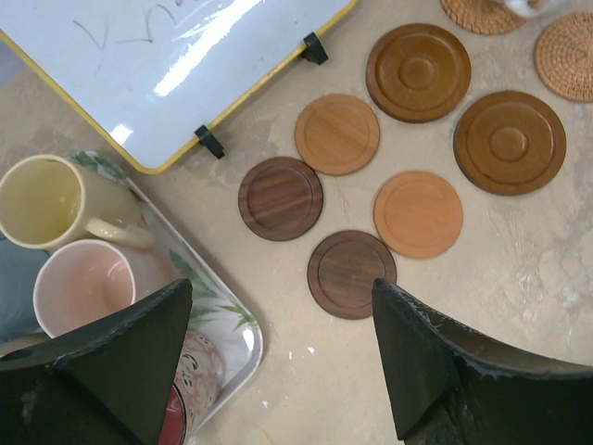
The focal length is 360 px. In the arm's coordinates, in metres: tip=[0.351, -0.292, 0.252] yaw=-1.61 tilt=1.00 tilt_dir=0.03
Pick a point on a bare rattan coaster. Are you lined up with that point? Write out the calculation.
Bare rattan coaster: at (476, 16)
Where the gripper would land, going straight down: (312, 286)
Error right in the image ≈ 0.182 m
Error up in the image ≈ 0.289 m
Image right, in the arm's axes = (cos(yaw), sin(yaw)) = (cos(-1.61), sin(-1.61)) = (-0.039, -0.999)
Image up, in the arm's axes = (-sin(yaw), cos(yaw)) = (0.999, -0.039)
Move = error right × image right + error up × image up = 0.182 × (-0.039, -0.999) + 0.289 × (0.999, -0.039) = (0.282, -0.193) m
New position = tip + move = (0.351, -0.292) + (0.282, -0.193) = (0.633, -0.485) m
Length of the move = √(0.282² + (-0.193)²) = 0.342 m
Lined up (within 0.02 m)? 0.342 ≥ 0.02, so no
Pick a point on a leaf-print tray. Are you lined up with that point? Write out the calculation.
Leaf-print tray: at (219, 315)
Where the gripper would land, going straight down: (312, 286)
Error right in the image ≈ -0.096 m
Error up in the image ≈ -0.030 m
Image right, in the arm's axes = (cos(yaw), sin(yaw)) = (cos(-1.61), sin(-1.61)) = (-0.039, -0.999)
Image up, in the arm's axes = (-sin(yaw), cos(yaw)) = (0.999, -0.039)
Move = error right × image right + error up × image up = -0.096 × (-0.039, -0.999) + (-0.030) × (0.999, -0.039) = (-0.026, 0.097) m
New position = tip + move = (0.351, -0.292) + (-0.026, 0.097) = (0.325, -0.195) m
Length of the move = √((-0.026)² + 0.097²) = 0.100 m
Lined up (within 0.02 m)? 0.100 ≥ 0.02, so no
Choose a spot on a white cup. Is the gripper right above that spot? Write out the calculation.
White cup: at (91, 278)
Where the gripper would land, going straight down: (312, 286)
Error right in the image ≈ -0.211 m
Error up in the image ≈ 0.007 m
Image right, in the arm's axes = (cos(yaw), sin(yaw)) = (cos(-1.61), sin(-1.61)) = (-0.039, -0.999)
Image up, in the arm's axes = (-sin(yaw), cos(yaw)) = (0.999, -0.039)
Move = error right × image right + error up × image up = -0.211 × (-0.039, -0.999) + 0.007 × (0.999, -0.039) = (0.015, 0.211) m
New position = tip + move = (0.351, -0.292) + (0.015, 0.211) = (0.366, -0.081) m
Length of the move = √(0.015² + 0.211²) = 0.212 m
Lined up (within 0.02 m)? 0.212 ≥ 0.02, so no
